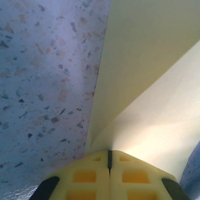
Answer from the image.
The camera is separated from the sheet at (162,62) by 8.7 cm.
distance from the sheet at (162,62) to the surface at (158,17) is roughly 2.3 cm
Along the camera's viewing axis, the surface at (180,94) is 10.4 cm out.
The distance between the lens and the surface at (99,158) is 8.0 cm.
